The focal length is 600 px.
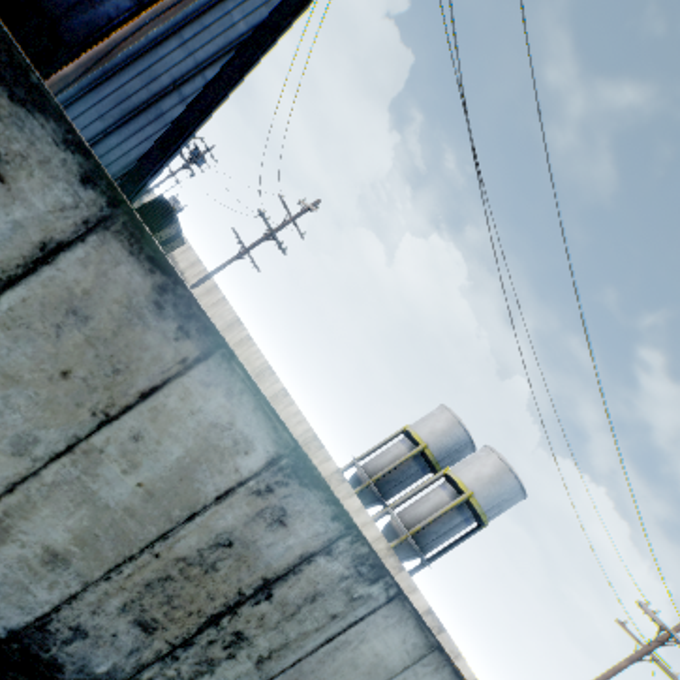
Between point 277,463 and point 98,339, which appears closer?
point 98,339

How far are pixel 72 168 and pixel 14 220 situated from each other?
0.50 metres

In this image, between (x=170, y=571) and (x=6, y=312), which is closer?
(x=6, y=312)

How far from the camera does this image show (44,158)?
367 cm

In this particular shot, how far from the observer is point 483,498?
37.7 m

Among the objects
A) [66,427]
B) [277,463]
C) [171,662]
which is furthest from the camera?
[171,662]

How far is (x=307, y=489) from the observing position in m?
5.44

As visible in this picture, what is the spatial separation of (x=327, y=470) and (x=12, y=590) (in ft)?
104

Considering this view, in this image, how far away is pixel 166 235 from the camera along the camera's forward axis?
2569 inches

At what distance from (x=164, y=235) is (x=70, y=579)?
63635mm

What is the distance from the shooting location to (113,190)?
12.8ft

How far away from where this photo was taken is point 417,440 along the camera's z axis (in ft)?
141

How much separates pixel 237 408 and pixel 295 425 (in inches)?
1420

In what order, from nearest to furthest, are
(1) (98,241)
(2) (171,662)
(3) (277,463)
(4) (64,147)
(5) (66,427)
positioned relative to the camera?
(4) (64,147)
(1) (98,241)
(5) (66,427)
(3) (277,463)
(2) (171,662)

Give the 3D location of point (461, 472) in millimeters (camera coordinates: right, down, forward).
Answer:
(7511, 8611, 38771)

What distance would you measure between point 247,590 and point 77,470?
216cm

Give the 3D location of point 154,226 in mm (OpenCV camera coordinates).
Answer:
(-19516, -11592, 61957)

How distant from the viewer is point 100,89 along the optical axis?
62.3 feet

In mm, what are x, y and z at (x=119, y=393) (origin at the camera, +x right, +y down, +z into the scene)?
(-1698, 417, 4409)

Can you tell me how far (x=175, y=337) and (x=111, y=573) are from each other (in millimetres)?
2302

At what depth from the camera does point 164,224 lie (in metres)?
62.1

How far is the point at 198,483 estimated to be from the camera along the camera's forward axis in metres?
4.97

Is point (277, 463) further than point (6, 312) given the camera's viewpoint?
Yes
